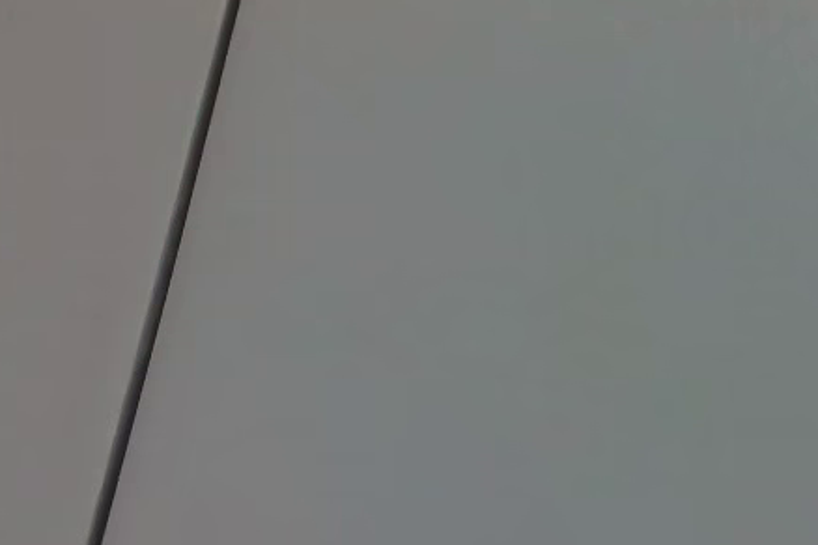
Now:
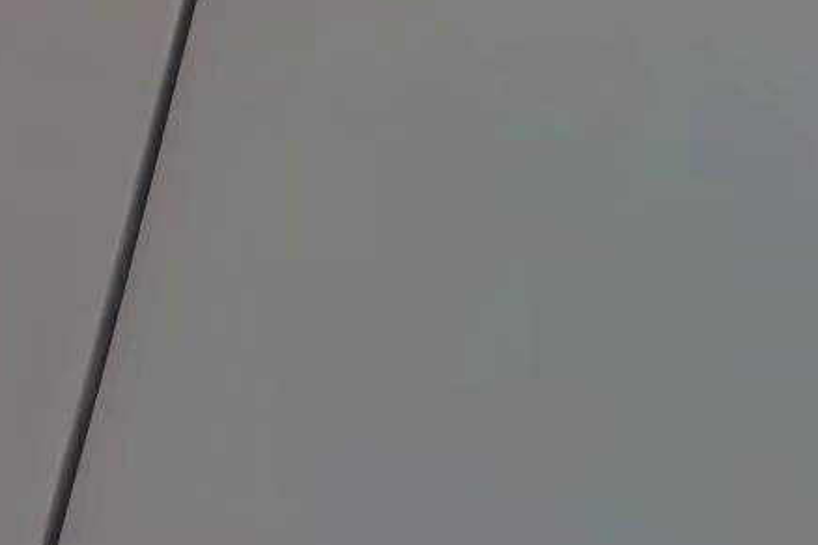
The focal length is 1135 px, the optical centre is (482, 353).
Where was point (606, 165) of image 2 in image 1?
[630, 135]
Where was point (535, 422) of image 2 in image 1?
[562, 374]
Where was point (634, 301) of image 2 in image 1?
[655, 262]
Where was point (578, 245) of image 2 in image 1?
[603, 210]
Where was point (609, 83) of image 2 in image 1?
[634, 58]
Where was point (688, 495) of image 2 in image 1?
[704, 441]
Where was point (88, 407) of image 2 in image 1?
[146, 359]
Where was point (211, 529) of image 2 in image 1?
[261, 471]
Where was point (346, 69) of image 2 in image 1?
[387, 45]
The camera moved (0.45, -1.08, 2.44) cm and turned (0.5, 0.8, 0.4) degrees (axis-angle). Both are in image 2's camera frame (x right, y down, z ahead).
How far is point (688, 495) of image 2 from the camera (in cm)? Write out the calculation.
Same point in image 1: (704, 441)
Lens distortion: small
With the camera's turn undone = (704, 441) rotated by (-0.5, -0.8, -0.4) degrees = (688, 449)
Disparity in y = 449 − 495 = -46 px
Pixels from centre = 449 − 353 = 96 px
Depth = (focal length × move down − pixels from centre × move ahead) / disparity = (1135 × (-1.08) − 96 × 2.44) / (-46) = (-1225.8 − 234.24) / (-46) = -1460.04 / (-46) = 31.7 cm
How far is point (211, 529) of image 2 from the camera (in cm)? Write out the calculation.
Same point in image 1: (261, 471)
Lens distortion: small
With the camera's turn undone = (261, 471) rotated by (-0.5, -0.8, -0.4) degrees = (245, 483)
Disparity in y = 483 − 529 = -46 px
Pixels from centre = 483 − 353 = 130 px
Depth = (focal length × move down − pixels from centre × move ahead) / disparity = (1135 × (-1.08) − 130 × 2.44) / (-46) = (-1225.8 − 317.2) / (-46) = -1543 / (-46) = 33.5 cm
